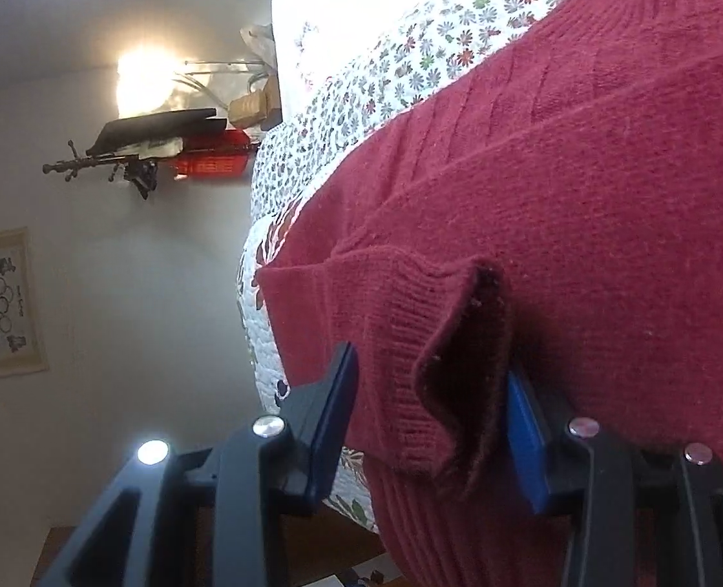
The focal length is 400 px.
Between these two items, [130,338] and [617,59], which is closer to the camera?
[617,59]

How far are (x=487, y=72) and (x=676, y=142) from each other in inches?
5.46

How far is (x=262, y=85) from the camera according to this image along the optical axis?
2.494 m

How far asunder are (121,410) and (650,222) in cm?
276.1

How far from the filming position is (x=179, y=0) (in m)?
1.627

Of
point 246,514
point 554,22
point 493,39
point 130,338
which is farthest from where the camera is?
point 130,338

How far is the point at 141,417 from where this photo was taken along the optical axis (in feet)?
7.254

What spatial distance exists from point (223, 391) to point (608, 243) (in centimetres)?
265.8

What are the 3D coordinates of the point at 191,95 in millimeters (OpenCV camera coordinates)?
(-1241, -1319, 2333)

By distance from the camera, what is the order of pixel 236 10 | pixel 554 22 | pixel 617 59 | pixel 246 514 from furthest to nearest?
pixel 236 10 > pixel 554 22 > pixel 617 59 > pixel 246 514

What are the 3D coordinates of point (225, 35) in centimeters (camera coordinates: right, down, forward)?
(-97.2, -163.8, 208.6)

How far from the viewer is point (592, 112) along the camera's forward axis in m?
0.124

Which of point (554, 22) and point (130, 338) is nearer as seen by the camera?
point (554, 22)

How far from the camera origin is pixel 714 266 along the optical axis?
87 millimetres

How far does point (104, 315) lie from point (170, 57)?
1.757 meters

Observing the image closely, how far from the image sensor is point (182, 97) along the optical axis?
7.572 ft

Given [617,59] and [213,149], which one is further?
[213,149]

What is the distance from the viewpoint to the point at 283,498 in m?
0.072

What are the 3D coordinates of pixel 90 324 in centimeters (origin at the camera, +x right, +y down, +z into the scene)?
(-171.6, 23.4, 205.1)

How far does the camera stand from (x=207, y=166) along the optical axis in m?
2.198

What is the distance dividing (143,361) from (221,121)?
1526 mm

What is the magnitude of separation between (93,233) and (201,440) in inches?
58.48

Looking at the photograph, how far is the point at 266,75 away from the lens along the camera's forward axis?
2461mm
